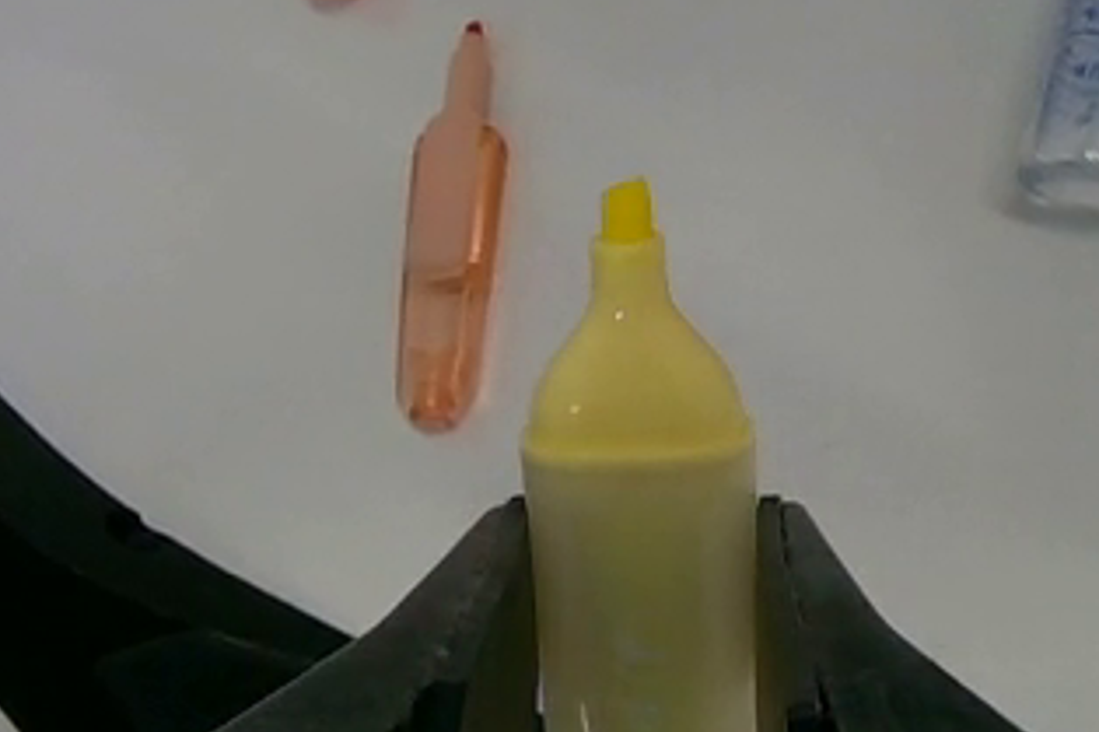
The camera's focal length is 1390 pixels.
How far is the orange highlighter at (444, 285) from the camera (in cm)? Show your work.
Physical size ≈ 11.8 cm
Edges: (428, 429), (475, 22)
Apparent size = √((475 − 428)² + (429 − 22)²) = 410 px
Depth = focal length × physical size ÷ apparent size = 1390 × 11.8 ÷ 410 = 40.0 cm
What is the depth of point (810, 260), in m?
0.340
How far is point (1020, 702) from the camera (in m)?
0.293
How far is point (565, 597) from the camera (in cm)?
14.0
